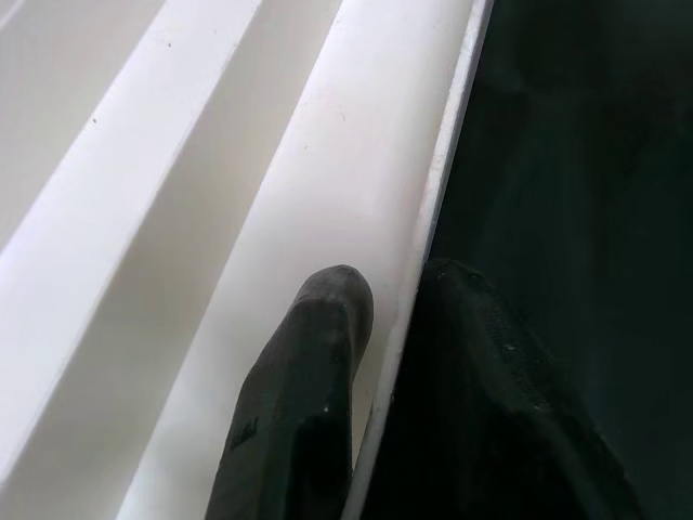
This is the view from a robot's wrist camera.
> How far into the scene is the point at column 36, row 203, counting from the camera, in cm? Round it.
17 cm
> At what distance from the camera does the point at column 383, row 231 appear, in cm? Round it.
14 cm
> Give the depth of the point at column 363, row 456 relative to the camera. In cm, please. Round it.
7 cm
> How far is the point at column 388, row 232 from me, looking through this camera, in cm? Round it.
13 cm
> The point at column 383, row 231 to the point at column 358, row 161, how far, in cm? Round it.
3 cm
> Distance, the point at column 159, row 463 to the point at column 388, row 232, in cm? Round it.
9 cm
> Quick one: the point at column 358, row 161 or the point at column 128, row 47, which is farther out from the camera?
the point at column 128, row 47
> Based on this photo, what's the distance between the point at column 128, row 47 and the point at column 36, row 203, in cm? Round it.
8 cm
